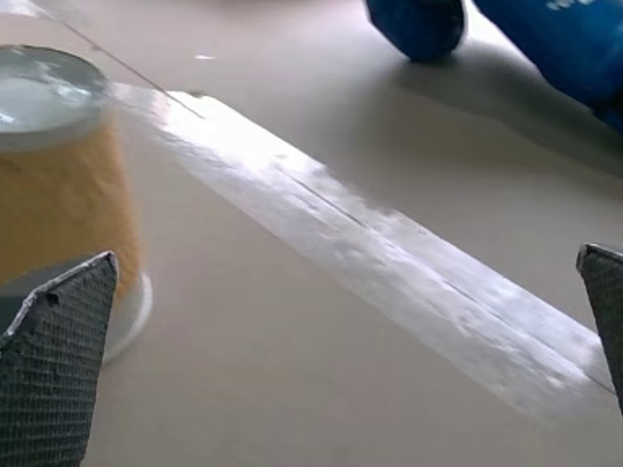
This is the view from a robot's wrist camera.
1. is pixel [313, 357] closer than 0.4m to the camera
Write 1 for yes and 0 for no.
1
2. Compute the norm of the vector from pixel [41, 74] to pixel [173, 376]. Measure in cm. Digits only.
10.1
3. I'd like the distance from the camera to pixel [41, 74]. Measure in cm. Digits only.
18.6
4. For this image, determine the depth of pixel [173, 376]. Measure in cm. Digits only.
20.3
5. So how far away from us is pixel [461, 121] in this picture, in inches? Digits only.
14.8
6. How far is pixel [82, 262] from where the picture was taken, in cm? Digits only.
8.9
